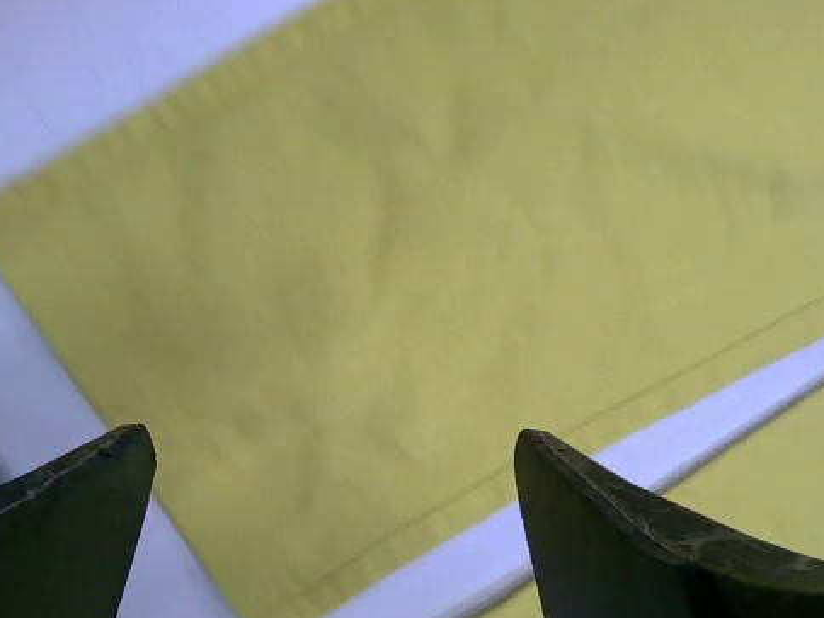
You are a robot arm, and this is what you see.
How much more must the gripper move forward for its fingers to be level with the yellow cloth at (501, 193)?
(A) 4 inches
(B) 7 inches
A
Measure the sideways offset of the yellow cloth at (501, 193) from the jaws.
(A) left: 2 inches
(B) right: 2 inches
B
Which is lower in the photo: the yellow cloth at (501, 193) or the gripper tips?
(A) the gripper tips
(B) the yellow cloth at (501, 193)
A
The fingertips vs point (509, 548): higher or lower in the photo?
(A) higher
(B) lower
A
